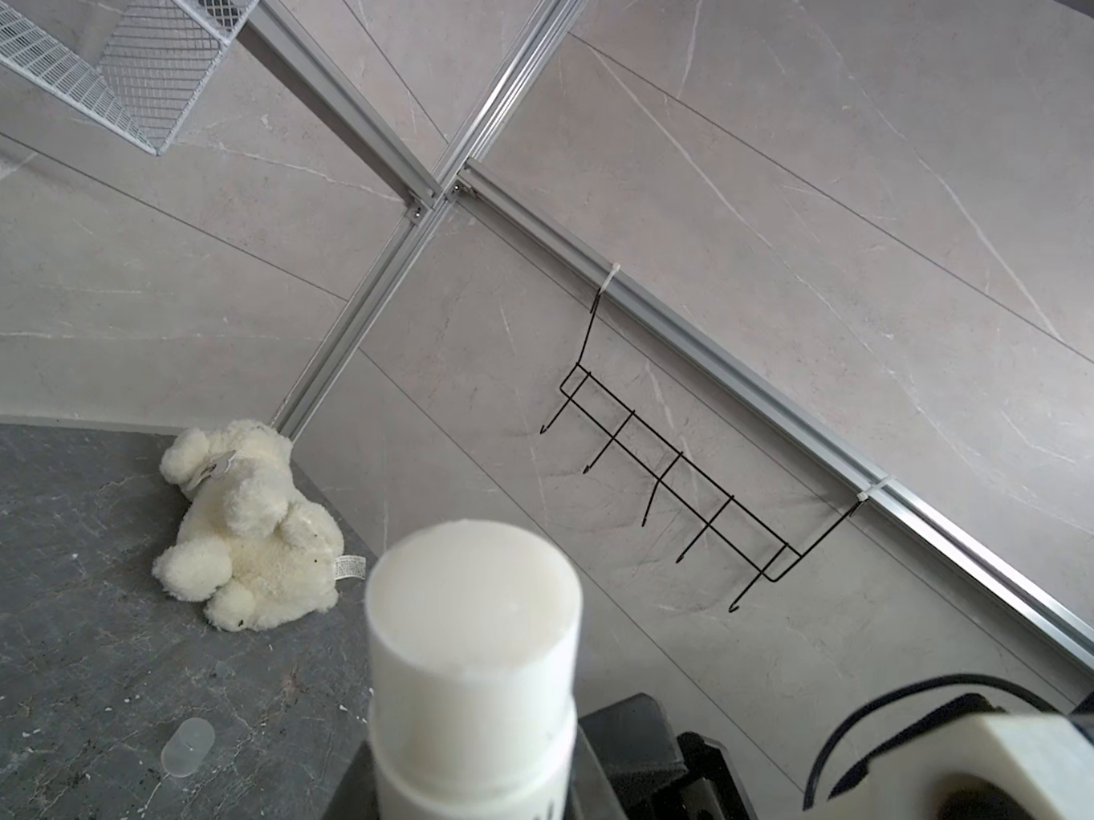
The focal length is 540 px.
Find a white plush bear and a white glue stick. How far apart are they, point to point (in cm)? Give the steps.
White plush bear: at (253, 556), depth ≈ 48.3 cm
White glue stick: at (440, 693), depth ≈ 5.1 cm
Gap across the image ≈ 20.6 cm
Depth gap = 48.3 − 5.1 = 43.2 cm
Straight-line distance = √(gap across the image² + depth gap²) = √(20.6² + 43.2²) = 47.9 cm
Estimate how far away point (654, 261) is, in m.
0.688
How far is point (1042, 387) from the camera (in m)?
0.543
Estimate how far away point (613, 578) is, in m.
0.700
